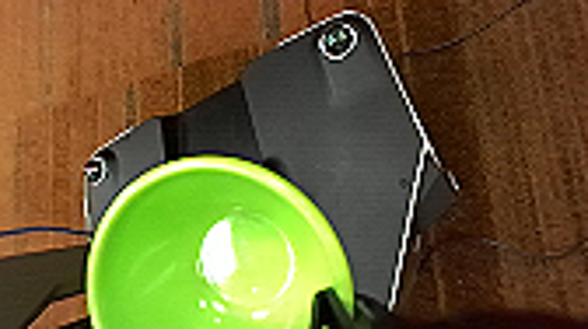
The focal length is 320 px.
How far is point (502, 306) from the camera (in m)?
0.607
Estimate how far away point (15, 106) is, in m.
1.180
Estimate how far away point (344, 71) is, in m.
0.462
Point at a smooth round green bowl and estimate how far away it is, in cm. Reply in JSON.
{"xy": [204, 225], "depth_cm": 17.6}
